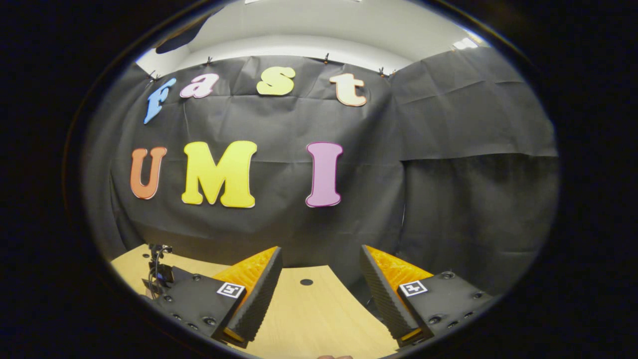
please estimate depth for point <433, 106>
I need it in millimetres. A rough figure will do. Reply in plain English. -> Relative to the camera, point <433, 106> sits at a depth of 526 mm.
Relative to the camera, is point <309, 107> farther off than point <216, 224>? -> Yes.
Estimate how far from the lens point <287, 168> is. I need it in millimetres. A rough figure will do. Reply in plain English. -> From where the picture was taken, point <287, 168> is about 635 mm away.
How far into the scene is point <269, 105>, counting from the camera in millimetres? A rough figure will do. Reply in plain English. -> The estimated depth of point <269, 105> from the camera is 636 mm.
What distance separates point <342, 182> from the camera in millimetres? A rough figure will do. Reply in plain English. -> Along the camera's viewing axis, point <342, 182> is 706 mm out.
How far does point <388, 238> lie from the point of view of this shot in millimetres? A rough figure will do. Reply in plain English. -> The distance between the lens and point <388, 238> is 763 mm.
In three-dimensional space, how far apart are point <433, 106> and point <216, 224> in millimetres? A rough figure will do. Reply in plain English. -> The vector from point <433, 106> to point <216, 224> has a length of 1142 mm.
